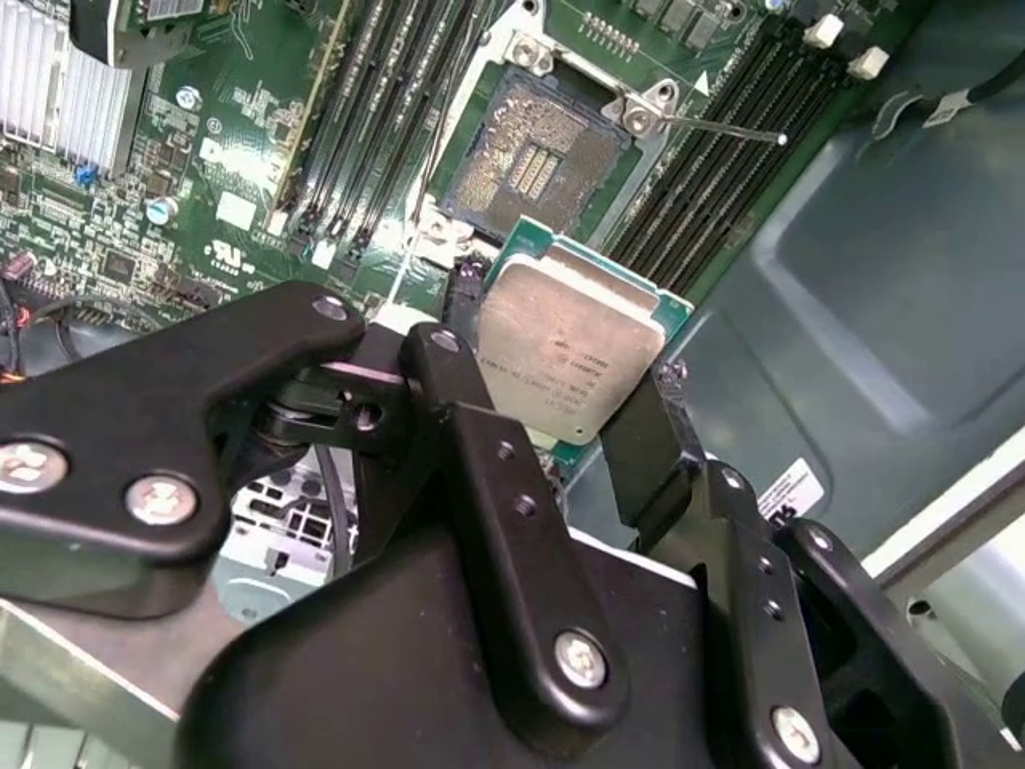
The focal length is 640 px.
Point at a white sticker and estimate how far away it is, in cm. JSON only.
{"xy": [795, 492], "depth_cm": 18.5}
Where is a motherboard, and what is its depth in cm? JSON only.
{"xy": [204, 156], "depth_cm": 23.5}
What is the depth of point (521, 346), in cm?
14.7
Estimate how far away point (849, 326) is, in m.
0.195
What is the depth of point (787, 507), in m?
0.186
